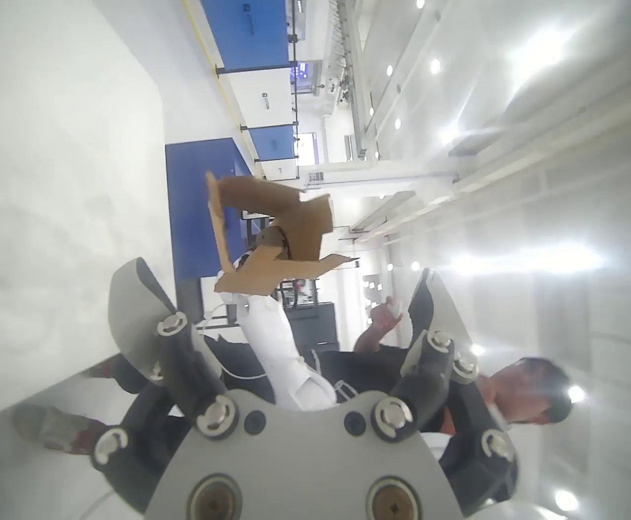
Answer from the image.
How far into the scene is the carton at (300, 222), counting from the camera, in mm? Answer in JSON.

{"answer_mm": 224}

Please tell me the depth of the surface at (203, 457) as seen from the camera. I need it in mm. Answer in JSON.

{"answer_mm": 50}

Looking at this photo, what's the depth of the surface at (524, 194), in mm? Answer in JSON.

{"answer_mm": 4086}

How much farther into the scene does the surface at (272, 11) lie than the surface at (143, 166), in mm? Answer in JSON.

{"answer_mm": 2011}

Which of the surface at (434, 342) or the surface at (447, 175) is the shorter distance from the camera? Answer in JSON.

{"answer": "surface at (434, 342)"}

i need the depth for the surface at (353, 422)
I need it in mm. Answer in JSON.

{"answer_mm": 61}

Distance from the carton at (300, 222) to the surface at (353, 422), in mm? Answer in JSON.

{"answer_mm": 181}

